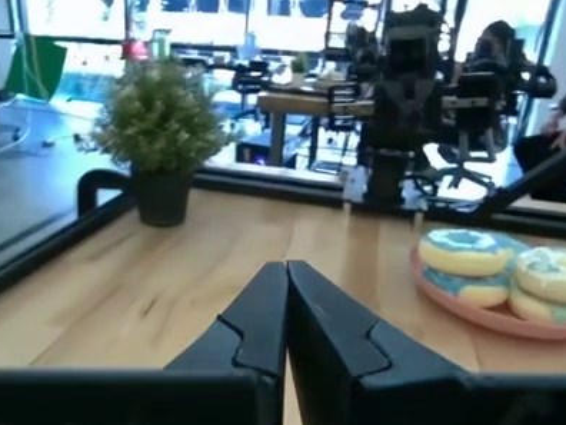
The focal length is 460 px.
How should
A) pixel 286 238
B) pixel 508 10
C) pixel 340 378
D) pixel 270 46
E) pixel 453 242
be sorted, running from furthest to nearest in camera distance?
pixel 270 46 → pixel 508 10 → pixel 286 238 → pixel 453 242 → pixel 340 378

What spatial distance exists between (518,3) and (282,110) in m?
2.232

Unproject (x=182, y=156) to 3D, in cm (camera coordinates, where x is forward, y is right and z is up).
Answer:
(58.0, -12.9, 7.1)

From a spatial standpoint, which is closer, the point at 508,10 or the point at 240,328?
the point at 240,328

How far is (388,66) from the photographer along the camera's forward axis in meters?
0.570

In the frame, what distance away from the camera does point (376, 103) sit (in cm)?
55.9

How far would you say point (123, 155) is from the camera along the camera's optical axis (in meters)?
0.576

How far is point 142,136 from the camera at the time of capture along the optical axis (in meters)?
0.552

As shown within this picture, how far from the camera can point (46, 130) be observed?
14.337 feet

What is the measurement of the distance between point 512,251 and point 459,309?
14.0 centimetres

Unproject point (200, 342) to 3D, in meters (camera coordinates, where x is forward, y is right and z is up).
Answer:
(0.067, -0.012, -0.019)

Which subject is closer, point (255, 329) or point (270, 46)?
point (255, 329)

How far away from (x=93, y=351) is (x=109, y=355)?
0.049 feet

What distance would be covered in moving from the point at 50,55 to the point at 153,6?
4.053 feet

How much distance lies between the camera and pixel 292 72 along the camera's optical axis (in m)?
2.611

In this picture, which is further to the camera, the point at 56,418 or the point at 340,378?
the point at 340,378

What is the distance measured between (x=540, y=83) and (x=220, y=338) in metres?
2.101

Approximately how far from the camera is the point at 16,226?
270.3 cm

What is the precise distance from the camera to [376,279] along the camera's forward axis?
0.556 metres

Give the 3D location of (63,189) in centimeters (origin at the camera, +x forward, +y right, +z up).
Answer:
(337.5, -166.3, 17.3)

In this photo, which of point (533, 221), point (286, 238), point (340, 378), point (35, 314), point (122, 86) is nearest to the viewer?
point (340, 378)

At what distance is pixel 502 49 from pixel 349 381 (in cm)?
259.2

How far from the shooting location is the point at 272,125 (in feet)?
7.380
